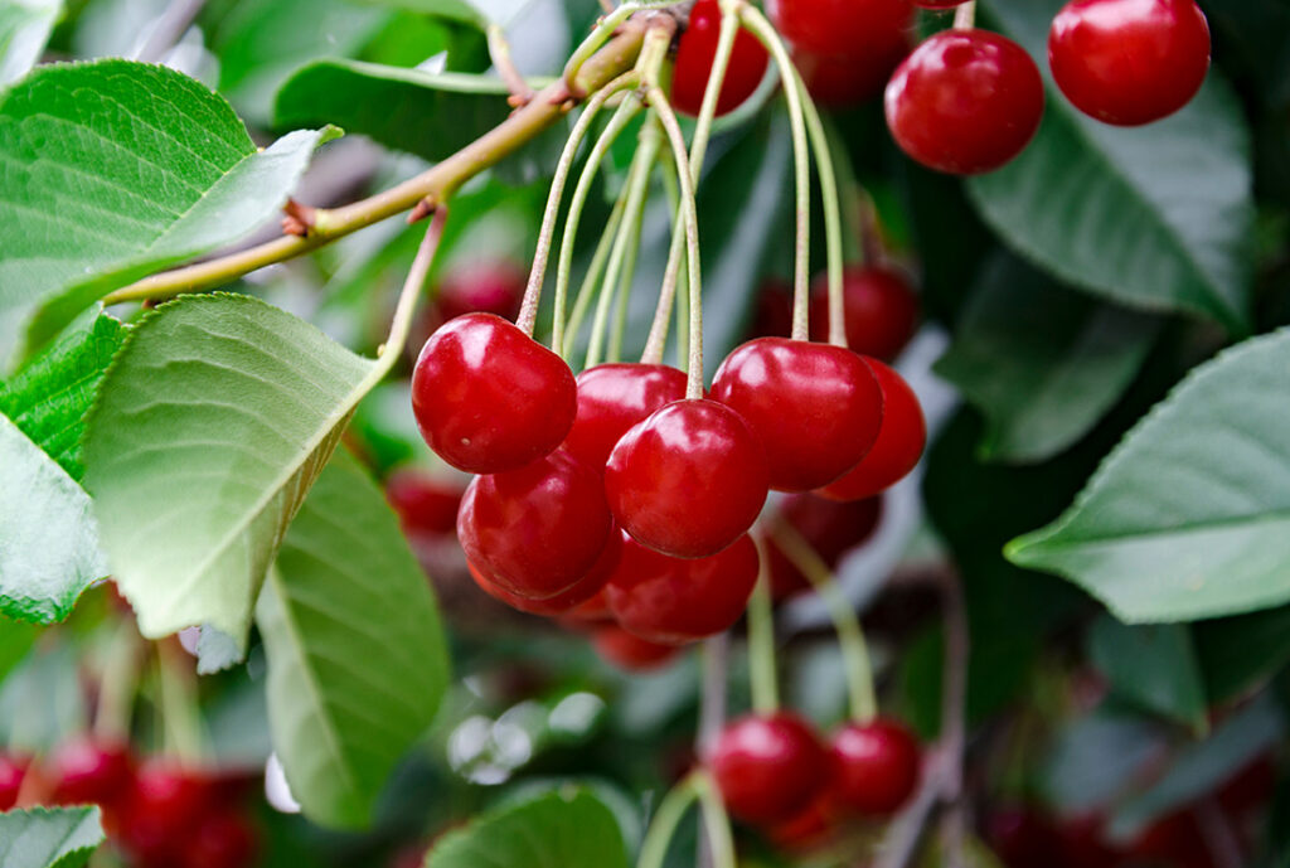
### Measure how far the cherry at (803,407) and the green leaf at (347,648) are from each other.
0.097 m.

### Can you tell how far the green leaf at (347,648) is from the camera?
0.259 m.

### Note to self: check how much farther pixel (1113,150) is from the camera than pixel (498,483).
0.082 m.

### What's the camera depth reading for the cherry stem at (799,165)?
0.205 m.

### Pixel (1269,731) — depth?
0.354 m.

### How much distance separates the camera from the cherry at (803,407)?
0.191 m.

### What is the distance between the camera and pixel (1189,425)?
0.219 m.

